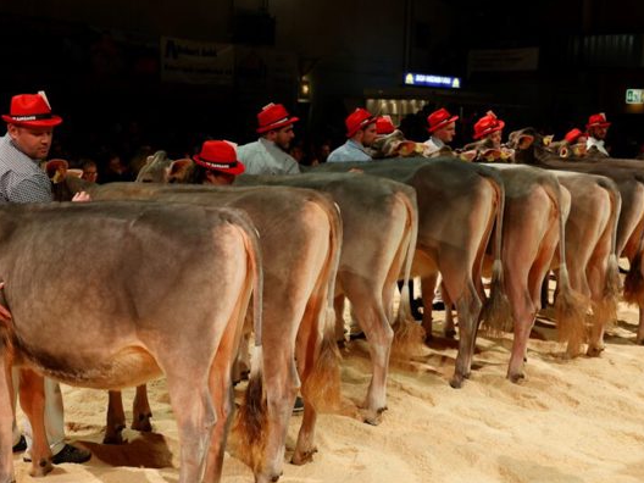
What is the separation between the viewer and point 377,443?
4.73m

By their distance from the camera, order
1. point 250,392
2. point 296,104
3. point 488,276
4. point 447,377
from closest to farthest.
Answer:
point 250,392, point 447,377, point 488,276, point 296,104

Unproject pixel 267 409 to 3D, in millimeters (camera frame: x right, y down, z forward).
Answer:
(-293, 906, 4154)

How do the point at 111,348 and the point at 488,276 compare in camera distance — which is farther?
the point at 488,276

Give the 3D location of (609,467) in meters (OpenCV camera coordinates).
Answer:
(1.65, 1.30, 4.43)

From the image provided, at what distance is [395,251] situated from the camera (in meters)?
5.27

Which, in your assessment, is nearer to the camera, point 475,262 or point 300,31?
point 475,262

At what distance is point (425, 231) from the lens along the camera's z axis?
6105 millimetres

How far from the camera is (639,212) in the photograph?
24.6ft

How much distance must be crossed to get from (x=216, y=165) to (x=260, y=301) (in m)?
1.52

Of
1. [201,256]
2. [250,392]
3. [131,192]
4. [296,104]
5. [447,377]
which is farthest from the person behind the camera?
[296,104]

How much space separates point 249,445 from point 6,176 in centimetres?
200

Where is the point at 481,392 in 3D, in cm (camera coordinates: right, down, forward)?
(120, 114, 581)

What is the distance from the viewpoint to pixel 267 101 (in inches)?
633

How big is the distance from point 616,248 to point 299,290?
14.3 feet

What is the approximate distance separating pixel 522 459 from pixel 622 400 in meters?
1.51

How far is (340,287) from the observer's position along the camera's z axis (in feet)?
17.6

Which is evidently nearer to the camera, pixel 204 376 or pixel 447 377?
pixel 204 376

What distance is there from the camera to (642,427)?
16.8 ft

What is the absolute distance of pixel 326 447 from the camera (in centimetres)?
464

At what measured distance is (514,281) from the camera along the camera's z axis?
6.36m

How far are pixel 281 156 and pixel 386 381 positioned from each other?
6.21ft

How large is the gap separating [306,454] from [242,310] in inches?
51.3
